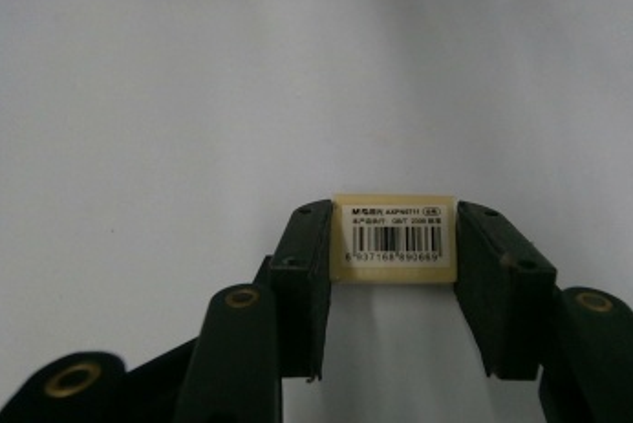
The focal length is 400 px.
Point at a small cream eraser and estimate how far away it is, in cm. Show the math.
Location: (390, 229)
Opposite edges: (393, 196), (393, 282)
Size in the image = 282 - 196 = 86 px
Physical size ≈ 2.2 cm
Depth = focal length * physical size / size in the image = 400 * 2.2 / 86 = 10.2 cm
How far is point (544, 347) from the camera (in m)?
0.07
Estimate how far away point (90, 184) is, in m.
0.12
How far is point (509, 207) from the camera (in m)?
0.12
